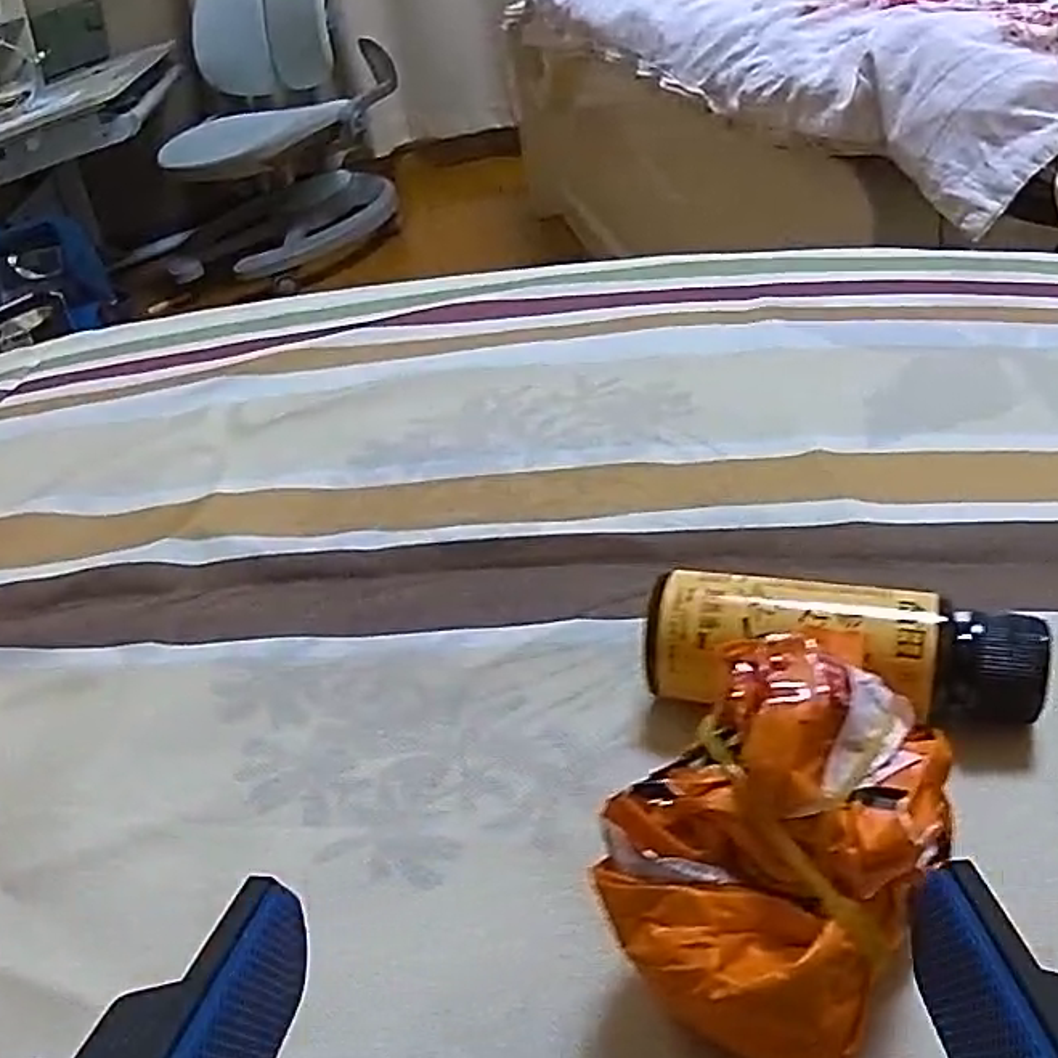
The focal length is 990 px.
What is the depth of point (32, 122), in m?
1.455
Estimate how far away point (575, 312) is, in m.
0.309
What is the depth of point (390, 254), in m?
2.074
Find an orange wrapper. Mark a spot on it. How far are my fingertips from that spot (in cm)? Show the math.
Where the fingertips would meet: pixel (604, 894), depth ≈ 13.1 cm
Orange wrapper: pixel (756, 874), depth ≈ 12.5 cm
Ahead = object depth - fingertip depth = 12.5 - 13.1 = -0.6 cm
Right of the fingertips ≈ 2.0 cm
Down from the fingertips ≈ -0.4 cm
Total distance = √(ahead² + right² + down²) = √((-0.6)² + 2.0² + (-0.4)²) = 2.1 cm
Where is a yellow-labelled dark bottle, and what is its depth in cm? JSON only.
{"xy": [954, 663], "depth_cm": 15.7}
